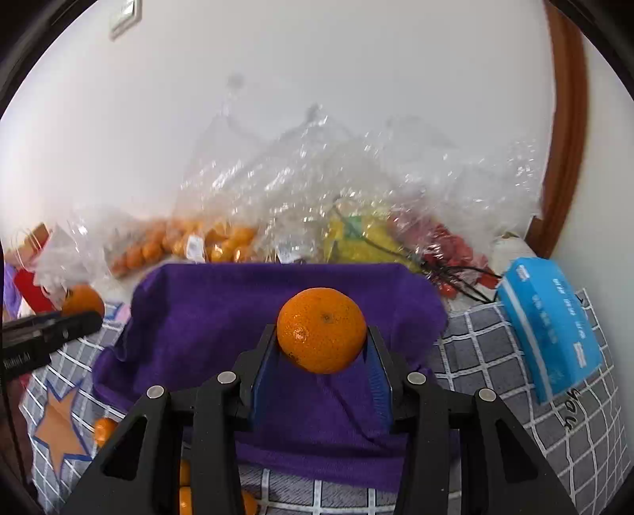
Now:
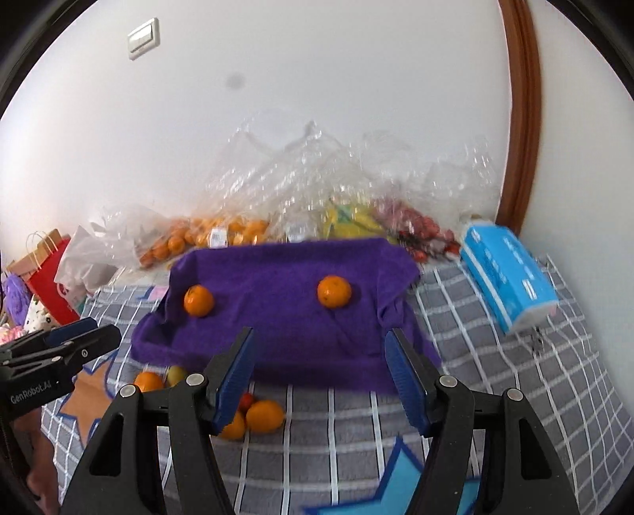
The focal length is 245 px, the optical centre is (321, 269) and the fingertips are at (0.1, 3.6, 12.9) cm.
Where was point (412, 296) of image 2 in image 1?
[436, 350]
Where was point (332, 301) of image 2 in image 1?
[331, 347]
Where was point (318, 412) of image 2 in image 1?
[301, 504]
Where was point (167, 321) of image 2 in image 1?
[127, 359]
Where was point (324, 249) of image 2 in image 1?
[324, 276]
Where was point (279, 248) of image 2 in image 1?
[266, 271]
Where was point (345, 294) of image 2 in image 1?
[348, 339]
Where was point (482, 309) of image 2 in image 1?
[519, 370]
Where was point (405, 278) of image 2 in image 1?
[430, 326]
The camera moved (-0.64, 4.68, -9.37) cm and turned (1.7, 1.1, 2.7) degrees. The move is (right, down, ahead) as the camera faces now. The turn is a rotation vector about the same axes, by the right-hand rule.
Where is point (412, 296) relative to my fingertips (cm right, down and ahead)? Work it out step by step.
In image 1: (436, 350)
Lens distortion: too large to triangulate
Depth ~ 31.2 cm
Right of the camera ~ 12.2 cm
Down from the camera ~ 3.6 cm
Offset = (right, down, depth) - fingertips = (12.2, 3.6, 31.2) - (0.1, 3.6, 12.9) = (12.1, 0.0, 18.3) cm
Between the fingers? no
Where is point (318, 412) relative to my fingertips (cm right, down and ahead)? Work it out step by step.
In image 1: (301, 504)
Lens distortion: too large to triangulate
Depth ~ 21.1 cm
Right of the camera ~ -0.3 cm
Down from the camera ~ 14.0 cm
Offset = (right, down, depth) - fingertips = (-0.3, 14.0, 21.1) - (0.1, 3.6, 12.9) = (-0.4, 10.4, 8.2) cm
Between the fingers? no
